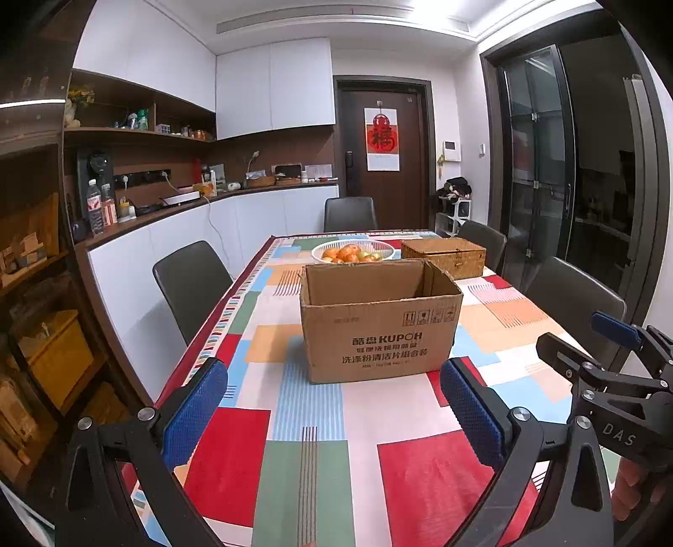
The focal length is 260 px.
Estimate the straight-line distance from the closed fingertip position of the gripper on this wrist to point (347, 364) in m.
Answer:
0.259

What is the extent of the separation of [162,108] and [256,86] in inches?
32.45

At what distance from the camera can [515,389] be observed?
0.327m

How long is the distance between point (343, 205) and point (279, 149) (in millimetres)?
900

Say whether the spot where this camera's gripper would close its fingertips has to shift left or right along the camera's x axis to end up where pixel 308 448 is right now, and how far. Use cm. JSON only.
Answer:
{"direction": "left", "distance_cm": 3.2}

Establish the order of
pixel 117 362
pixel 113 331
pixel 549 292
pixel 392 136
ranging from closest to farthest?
pixel 549 292
pixel 113 331
pixel 117 362
pixel 392 136

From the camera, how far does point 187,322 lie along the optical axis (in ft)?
2.638

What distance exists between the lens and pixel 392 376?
0.396m

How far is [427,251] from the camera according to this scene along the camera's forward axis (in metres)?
0.691

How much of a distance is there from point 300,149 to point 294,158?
9.8 cm

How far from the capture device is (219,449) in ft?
0.904

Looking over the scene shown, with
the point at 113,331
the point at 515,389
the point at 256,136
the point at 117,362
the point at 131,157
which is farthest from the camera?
the point at 256,136

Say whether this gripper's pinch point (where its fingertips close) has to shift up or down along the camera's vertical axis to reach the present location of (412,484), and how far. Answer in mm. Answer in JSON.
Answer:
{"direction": "down", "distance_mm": 196}

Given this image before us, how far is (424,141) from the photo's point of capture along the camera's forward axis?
220.2 centimetres

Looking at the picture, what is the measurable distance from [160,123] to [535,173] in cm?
267.7

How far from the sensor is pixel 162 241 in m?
1.045

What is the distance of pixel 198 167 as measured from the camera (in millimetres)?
2048

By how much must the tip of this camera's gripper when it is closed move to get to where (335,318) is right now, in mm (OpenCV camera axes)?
(3, 7, 206)

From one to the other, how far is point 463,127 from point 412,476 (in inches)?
106.94

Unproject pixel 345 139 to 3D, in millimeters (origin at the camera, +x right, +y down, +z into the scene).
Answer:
(115, -1447, 2250)

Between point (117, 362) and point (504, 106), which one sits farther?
point (504, 106)

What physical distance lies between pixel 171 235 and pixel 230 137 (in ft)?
3.950

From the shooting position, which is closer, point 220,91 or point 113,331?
point 113,331

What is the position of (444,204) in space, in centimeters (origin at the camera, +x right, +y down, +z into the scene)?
(106.8, -79.0, 224.1)

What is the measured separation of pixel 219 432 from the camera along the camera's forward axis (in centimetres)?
30.2

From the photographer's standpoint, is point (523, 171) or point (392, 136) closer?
point (523, 171)

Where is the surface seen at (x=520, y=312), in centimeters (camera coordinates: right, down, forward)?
(47.7, 6.7, 53.0)
